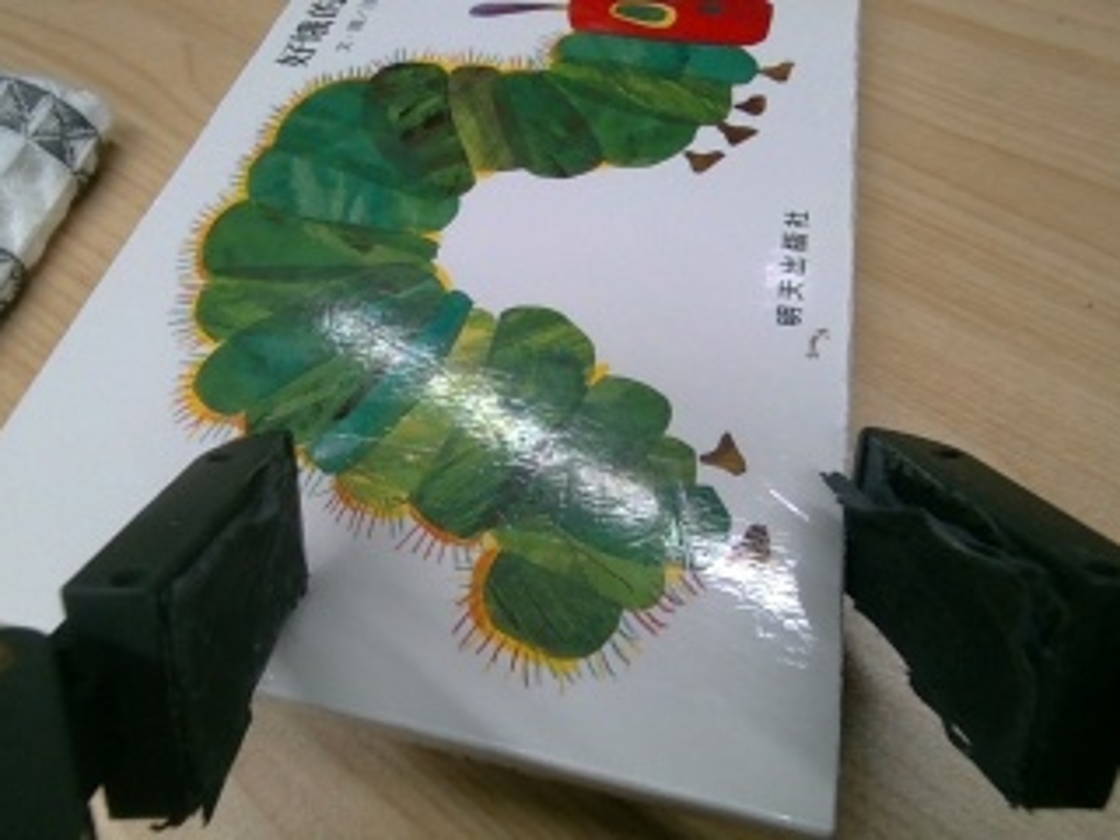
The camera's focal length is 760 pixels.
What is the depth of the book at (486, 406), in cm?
11.7
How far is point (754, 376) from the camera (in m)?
0.104
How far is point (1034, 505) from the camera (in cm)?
7.1
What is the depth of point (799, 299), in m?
0.112
